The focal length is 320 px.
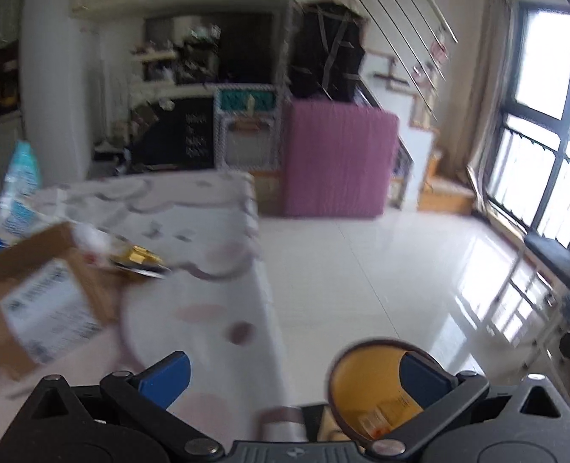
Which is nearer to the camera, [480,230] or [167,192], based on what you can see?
[167,192]

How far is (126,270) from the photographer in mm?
333

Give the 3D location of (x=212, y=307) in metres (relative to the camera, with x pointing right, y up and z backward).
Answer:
(-0.070, -0.072, -0.293)

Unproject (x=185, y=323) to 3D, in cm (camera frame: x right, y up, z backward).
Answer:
(-9.3, -8.2, -27.3)

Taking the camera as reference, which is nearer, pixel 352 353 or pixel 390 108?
pixel 352 353

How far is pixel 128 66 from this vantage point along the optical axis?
1.973 metres

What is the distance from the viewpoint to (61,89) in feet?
5.185

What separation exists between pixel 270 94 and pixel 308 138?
0.399 metres

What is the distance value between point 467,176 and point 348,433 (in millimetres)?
2771

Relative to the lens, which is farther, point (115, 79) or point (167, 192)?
point (115, 79)

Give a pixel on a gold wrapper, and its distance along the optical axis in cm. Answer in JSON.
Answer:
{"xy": [138, 260], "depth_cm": 32.2}

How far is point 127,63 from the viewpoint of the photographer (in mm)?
1963

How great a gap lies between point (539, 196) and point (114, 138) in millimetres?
3413

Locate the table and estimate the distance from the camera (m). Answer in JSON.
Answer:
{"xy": [211, 311], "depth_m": 0.288}

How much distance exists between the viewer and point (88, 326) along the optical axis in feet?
0.797

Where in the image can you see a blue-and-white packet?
(20, 192)

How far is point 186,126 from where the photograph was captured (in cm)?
197.7

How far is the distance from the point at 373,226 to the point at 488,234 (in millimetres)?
1086

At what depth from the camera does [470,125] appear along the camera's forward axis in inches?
96.65

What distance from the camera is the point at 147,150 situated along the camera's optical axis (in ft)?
6.627
